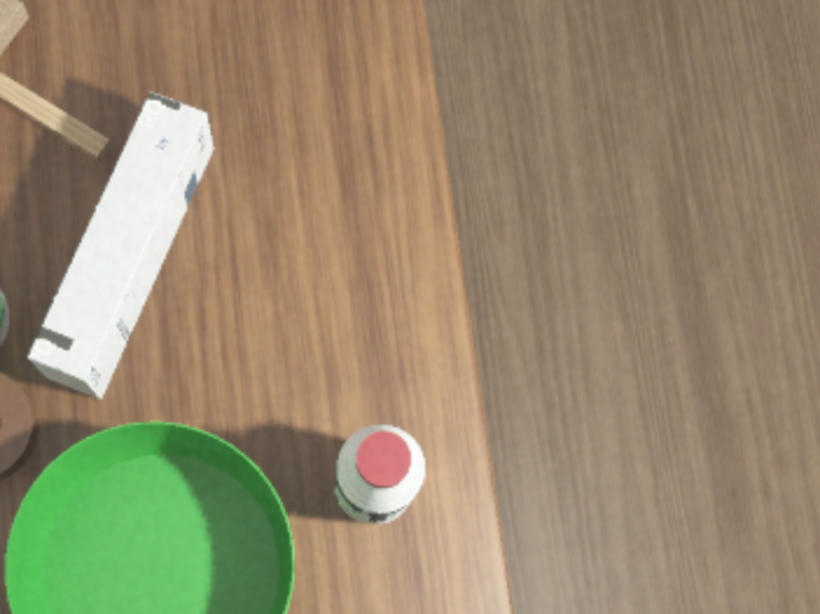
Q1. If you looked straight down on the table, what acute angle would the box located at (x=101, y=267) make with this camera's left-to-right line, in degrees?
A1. 69°

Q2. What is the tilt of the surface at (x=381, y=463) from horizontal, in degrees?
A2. 0°

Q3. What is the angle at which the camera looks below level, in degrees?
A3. 74°

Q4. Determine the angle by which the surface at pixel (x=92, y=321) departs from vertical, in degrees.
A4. 90°

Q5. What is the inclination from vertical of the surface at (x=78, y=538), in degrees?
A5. 90°

